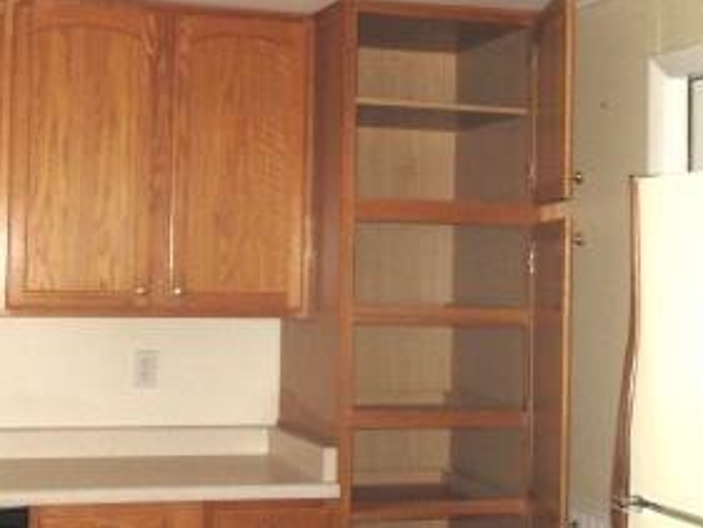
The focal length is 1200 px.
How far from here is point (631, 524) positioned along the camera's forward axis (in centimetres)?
220

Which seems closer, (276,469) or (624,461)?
(624,461)

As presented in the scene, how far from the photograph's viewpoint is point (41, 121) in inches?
130

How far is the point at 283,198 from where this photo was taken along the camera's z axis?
353cm

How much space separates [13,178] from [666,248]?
6.18 ft

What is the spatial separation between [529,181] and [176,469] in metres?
1.30

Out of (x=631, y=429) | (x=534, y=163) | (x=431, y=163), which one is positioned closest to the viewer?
(x=631, y=429)

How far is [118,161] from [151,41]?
0.36 meters

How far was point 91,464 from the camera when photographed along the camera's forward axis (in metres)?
3.47

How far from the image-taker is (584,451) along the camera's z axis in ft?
11.0

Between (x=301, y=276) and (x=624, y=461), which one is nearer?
(x=624, y=461)

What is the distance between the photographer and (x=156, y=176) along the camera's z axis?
341 centimetres

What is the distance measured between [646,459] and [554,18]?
1.28 metres

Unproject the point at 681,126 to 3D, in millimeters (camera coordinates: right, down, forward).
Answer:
(816, -342, 3023)

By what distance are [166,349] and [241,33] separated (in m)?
1.00

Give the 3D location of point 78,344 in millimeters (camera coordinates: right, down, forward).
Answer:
(-831, 244, 3618)

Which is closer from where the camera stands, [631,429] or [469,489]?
[631,429]

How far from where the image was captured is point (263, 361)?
3809 mm

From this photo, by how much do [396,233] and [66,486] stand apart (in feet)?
4.46

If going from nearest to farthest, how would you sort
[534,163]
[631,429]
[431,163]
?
[631,429], [534,163], [431,163]

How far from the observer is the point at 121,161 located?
133 inches

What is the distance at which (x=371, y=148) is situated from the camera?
384cm

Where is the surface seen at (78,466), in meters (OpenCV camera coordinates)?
(-0.78, 0.58, 3.42)
